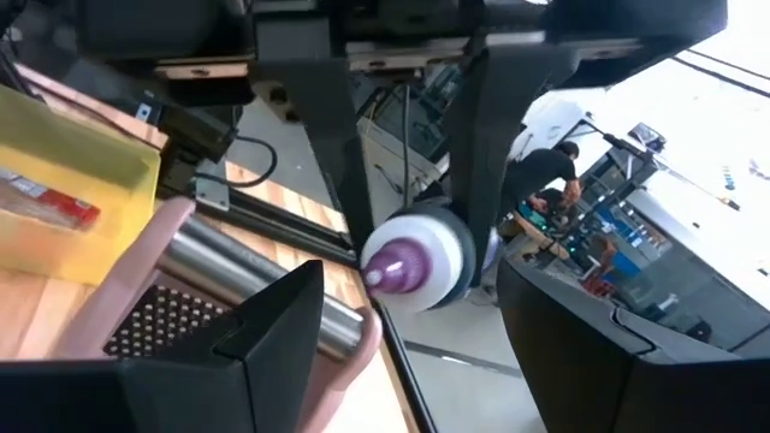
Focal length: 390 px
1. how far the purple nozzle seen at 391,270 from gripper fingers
around 0.015 m
